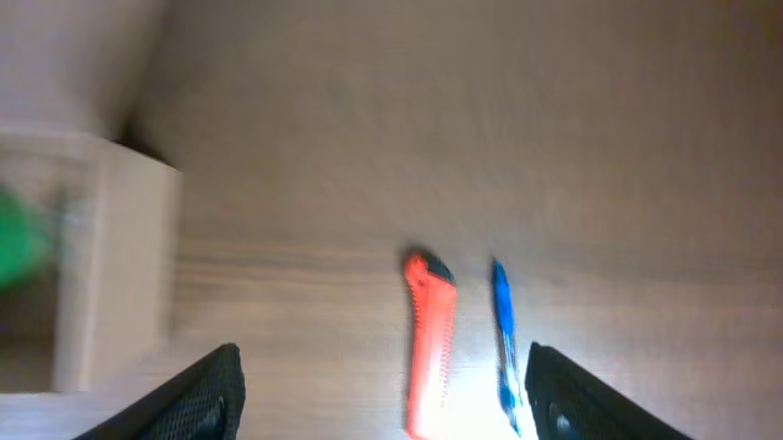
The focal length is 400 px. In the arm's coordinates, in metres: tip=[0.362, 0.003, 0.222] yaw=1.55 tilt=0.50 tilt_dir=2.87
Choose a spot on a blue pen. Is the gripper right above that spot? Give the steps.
Blue pen: pixel (504, 309)
Spot straight below the gripper: (352, 277)
Error right in the picture ≈ 0.125 m
Error up in the picture ≈ -0.027 m
Picture right, in the arm's axes = (cos(yaw), sin(yaw)) = (cos(1.55), sin(1.55)) = (0.021, 1.000)
Picture up, in the arm's axes = (-sin(yaw), cos(yaw)) = (-1.000, 0.021)
Move = error right × picture right + error up × picture up = 0.125 × (0.021, 1.000) + (-0.027) × (-1.000, 0.021) = (0.030, 0.124) m
Target = tip + move = (0.362, 0.003) + (0.030, 0.124) = (0.392, 0.127) m
Length of the move = √(0.030² + 0.124²) = 0.128 m
Lined up (within 0.02 m)? 0.128 ≥ 0.02, so no
